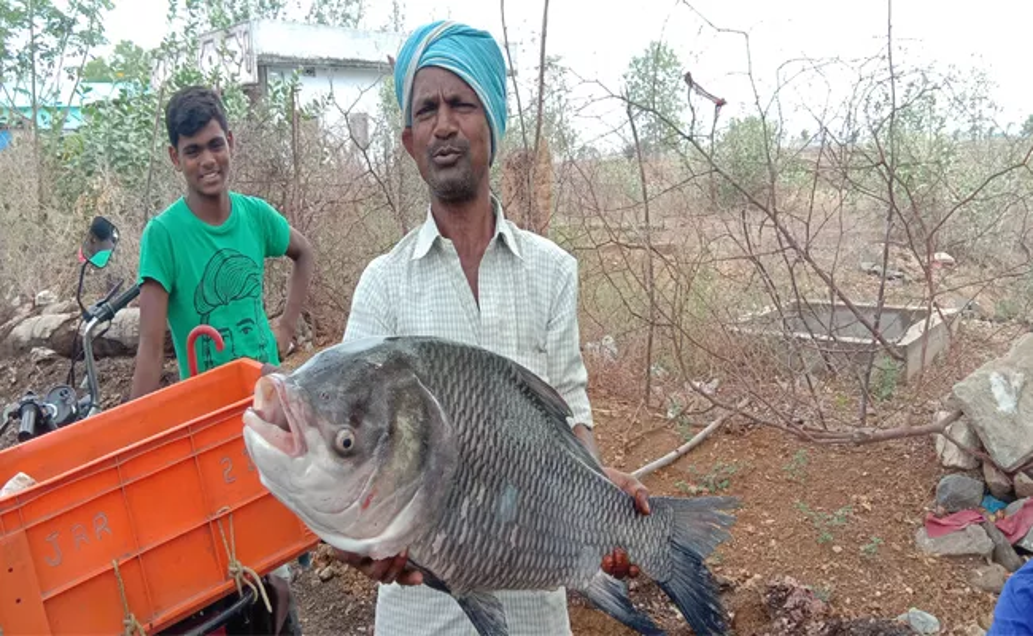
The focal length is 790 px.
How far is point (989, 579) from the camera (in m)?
3.75
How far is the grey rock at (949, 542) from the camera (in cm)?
391.7
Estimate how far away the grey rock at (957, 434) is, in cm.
437.9
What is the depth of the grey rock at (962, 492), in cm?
420.3
